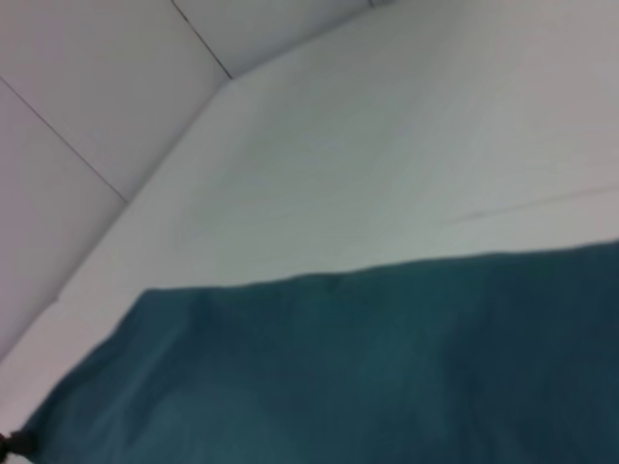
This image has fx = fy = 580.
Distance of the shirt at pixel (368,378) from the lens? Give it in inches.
15.3in.
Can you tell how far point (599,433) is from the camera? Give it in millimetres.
Close to 274mm.
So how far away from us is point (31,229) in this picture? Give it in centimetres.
Estimated at 92.8cm.
